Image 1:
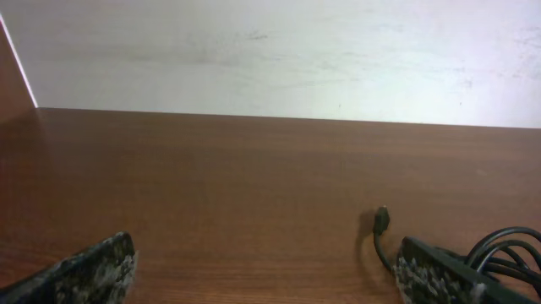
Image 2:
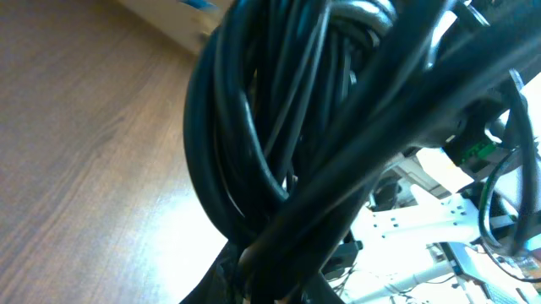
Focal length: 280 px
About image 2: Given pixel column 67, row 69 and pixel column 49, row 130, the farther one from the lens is pixel column 67, row 69.
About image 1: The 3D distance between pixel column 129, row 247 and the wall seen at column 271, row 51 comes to five hundred twenty-nine millimetres.
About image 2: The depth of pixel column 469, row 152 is two hundred thirty-three millimetres.
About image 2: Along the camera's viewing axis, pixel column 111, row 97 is four hundred eighty-seven millimetres out.
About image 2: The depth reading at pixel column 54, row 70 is four hundred forty-two millimetres.
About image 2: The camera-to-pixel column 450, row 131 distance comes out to two hundred twenty-seven millimetres.
